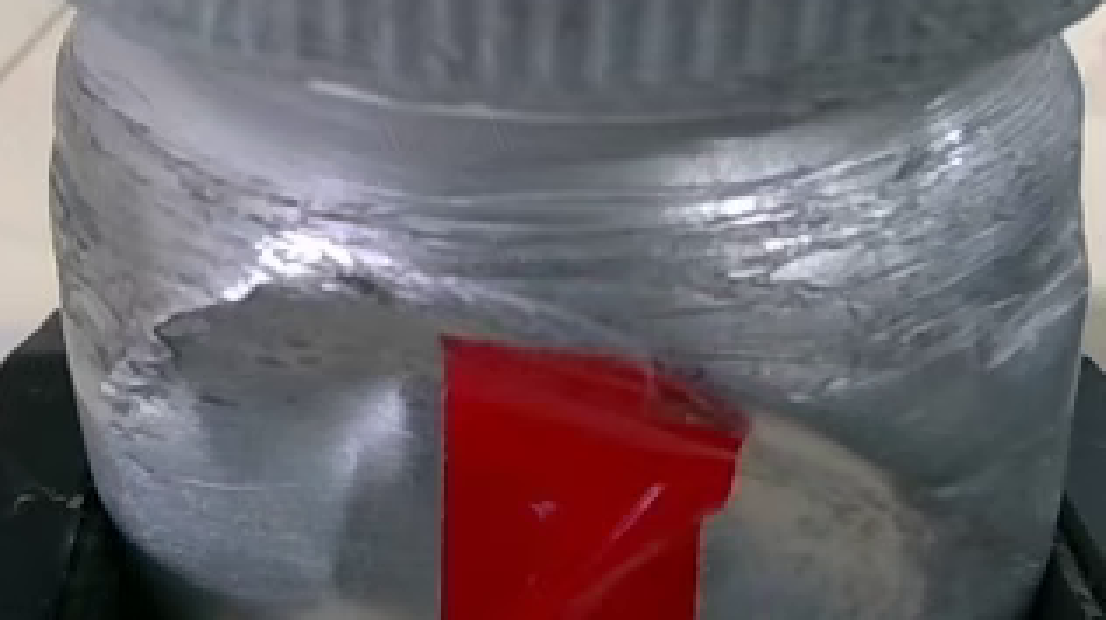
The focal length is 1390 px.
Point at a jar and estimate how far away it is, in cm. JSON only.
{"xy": [568, 232], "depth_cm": 5.4}
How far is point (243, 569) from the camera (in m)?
0.063
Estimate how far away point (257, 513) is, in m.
0.061
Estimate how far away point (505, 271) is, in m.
0.055
